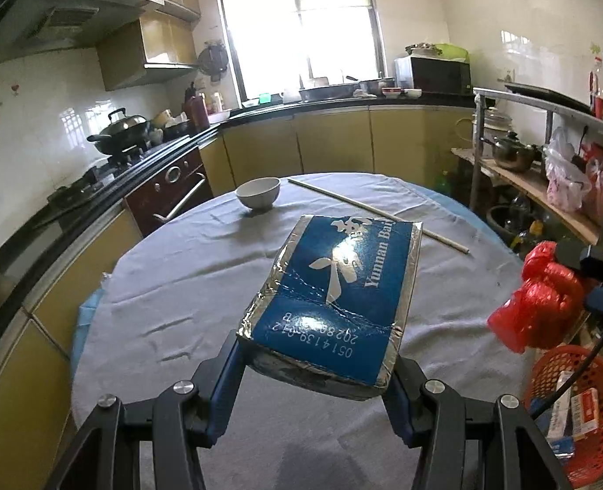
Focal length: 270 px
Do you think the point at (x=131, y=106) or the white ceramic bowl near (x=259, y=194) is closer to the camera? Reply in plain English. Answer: That's the white ceramic bowl near (x=259, y=194).
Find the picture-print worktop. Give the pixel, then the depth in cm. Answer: I can't spot any picture-print worktop.
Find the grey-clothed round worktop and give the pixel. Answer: (x=173, y=298)
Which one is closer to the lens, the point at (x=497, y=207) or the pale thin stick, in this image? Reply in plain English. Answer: The pale thin stick is the nearer one.
